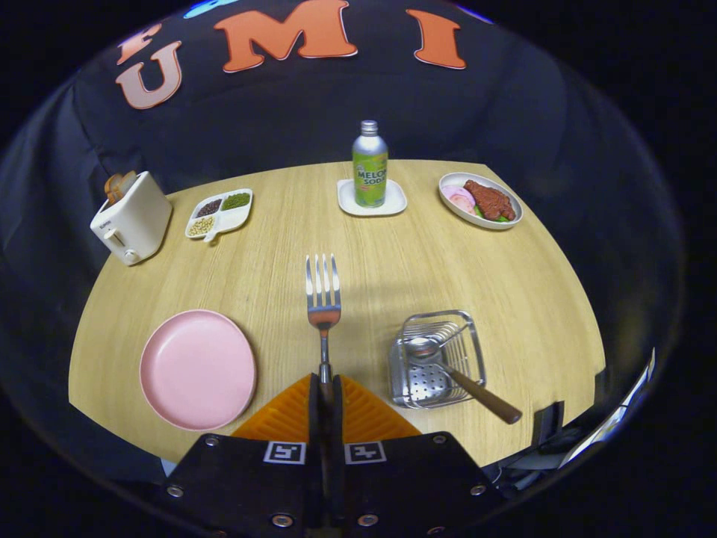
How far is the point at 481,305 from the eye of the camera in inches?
12.69

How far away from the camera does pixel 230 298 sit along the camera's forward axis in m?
0.344

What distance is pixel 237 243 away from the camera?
1.389ft

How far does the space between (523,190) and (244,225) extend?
0.967 metres

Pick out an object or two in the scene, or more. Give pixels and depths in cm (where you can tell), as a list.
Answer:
- pink plate (199, 369): 25.8 cm
- fork (323, 299)
- wire holder (436, 359)
- green bottle (370, 166): 37.3 cm
- table (261, 261): 39.1 cm
- white toaster (133, 217): 32.6 cm

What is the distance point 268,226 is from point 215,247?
11.8cm

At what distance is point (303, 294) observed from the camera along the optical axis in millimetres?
346

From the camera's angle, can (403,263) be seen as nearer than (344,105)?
Yes

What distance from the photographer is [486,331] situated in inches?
11.62

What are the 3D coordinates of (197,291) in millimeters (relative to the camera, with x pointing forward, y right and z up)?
(353, -274, -41)

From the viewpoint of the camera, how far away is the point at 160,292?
1.145 ft

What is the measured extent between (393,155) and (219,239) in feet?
1.845

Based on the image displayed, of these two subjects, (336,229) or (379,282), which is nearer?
(379,282)

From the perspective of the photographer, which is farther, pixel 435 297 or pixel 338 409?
pixel 435 297

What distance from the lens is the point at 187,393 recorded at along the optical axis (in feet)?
0.764

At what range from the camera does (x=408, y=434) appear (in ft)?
0.243

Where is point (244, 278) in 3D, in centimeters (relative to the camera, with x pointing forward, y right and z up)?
(36.8, -18.5, -1.6)

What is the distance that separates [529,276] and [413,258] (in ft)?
0.708
